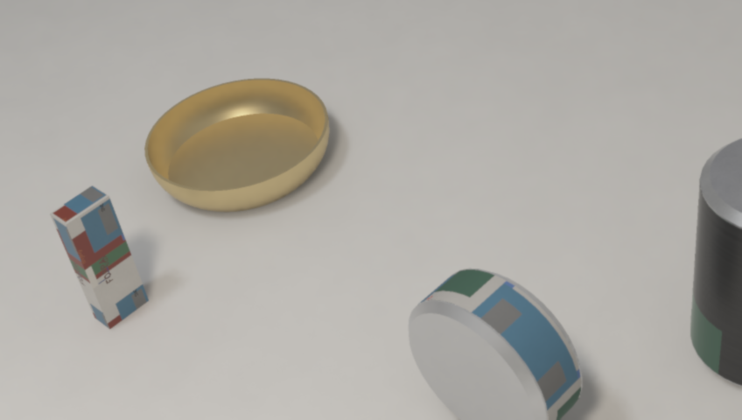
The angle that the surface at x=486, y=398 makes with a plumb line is 0 degrees.
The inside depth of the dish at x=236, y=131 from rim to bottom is 2.3 cm.
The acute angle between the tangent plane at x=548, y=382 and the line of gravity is 23 degrees.
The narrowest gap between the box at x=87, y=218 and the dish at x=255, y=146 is 6.6 cm.
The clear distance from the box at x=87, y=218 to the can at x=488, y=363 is 18.1 cm.
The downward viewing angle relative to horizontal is 40 degrees.
